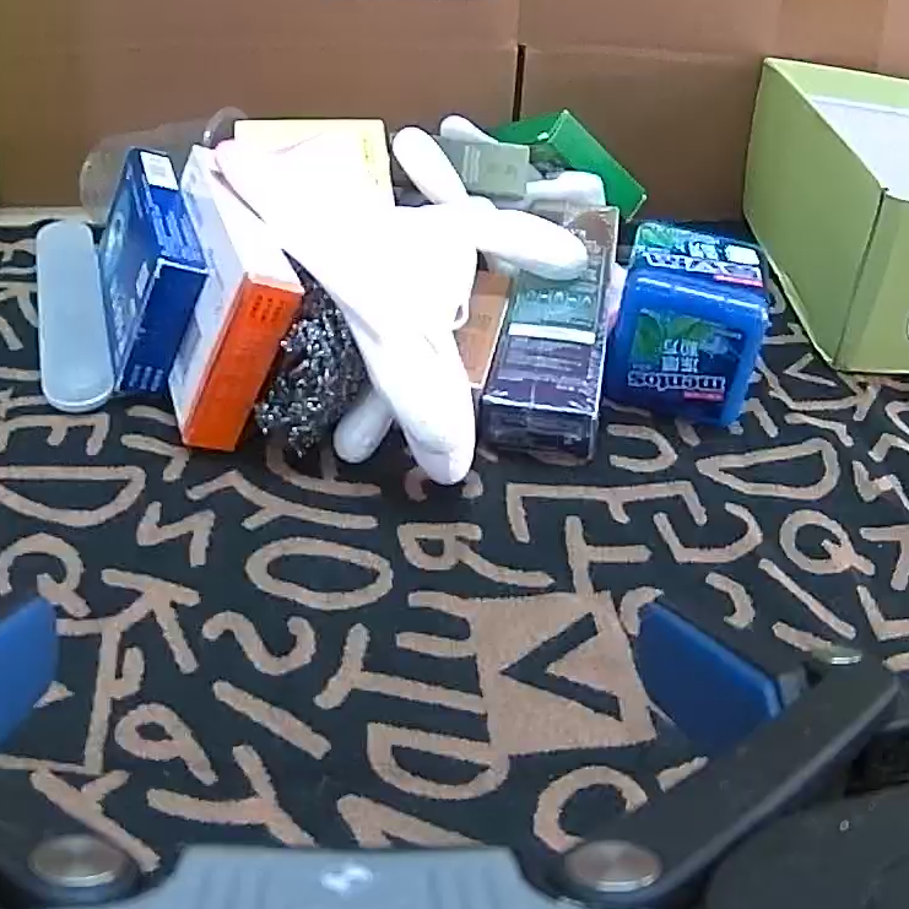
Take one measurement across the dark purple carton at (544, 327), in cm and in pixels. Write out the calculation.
Real size ~ 3.9 cm
Endpoints: (502, 324), (605, 333)
Size in pixels = sqrt((605 - 502)**2 + (333 - 324)**2) = 103 px
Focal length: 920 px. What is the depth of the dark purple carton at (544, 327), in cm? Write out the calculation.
Depth = focal length * real size / size in pixels = 920 * 3.9 / 103 = 34.8 cm
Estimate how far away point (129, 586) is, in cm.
26.3
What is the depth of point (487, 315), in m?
0.344
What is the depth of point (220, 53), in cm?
43.7
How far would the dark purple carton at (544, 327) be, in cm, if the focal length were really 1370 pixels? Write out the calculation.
Depth = focal length * real size / size in pixels = 1370 * 3.9 / 103 = 51.9 cm
